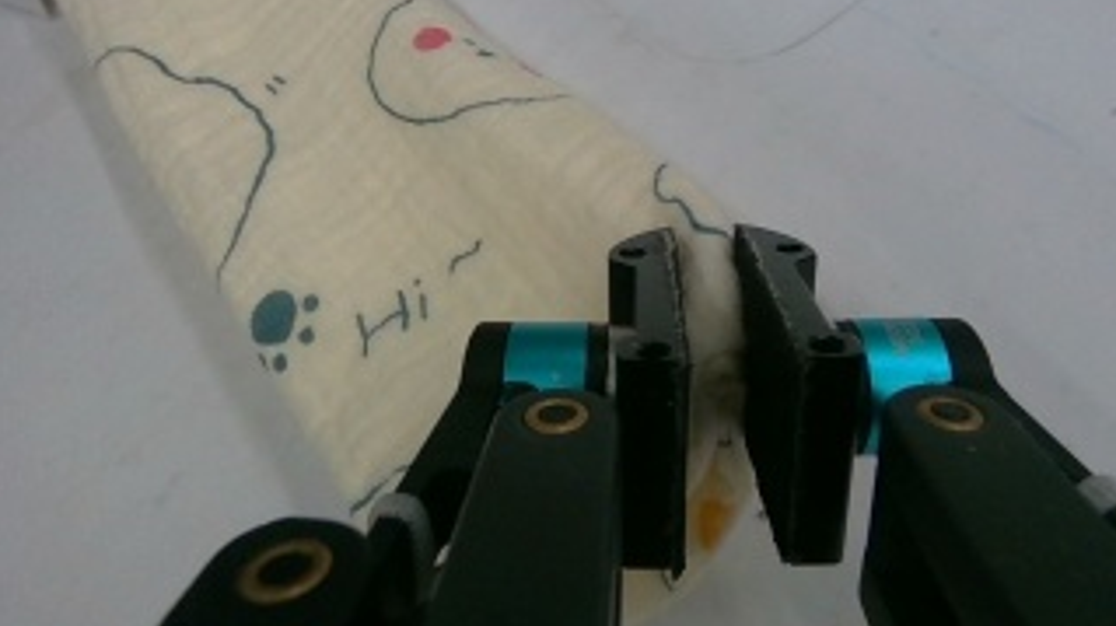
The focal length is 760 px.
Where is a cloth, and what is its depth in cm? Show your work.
Pixel: (407, 194)
Edges: (218, 287), (544, 77)
Size in pixels = sqrt((544 - 218)^2 + (287 - 77)^2) = 388 px
Actual size ≈ 8.5 cm
Distance from the camera = focal length * actual size / size in pixels = 760 * 8.5 / 388 = 16.6 cm
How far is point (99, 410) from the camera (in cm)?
16.3
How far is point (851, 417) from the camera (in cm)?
7.7
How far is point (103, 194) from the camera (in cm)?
19.3
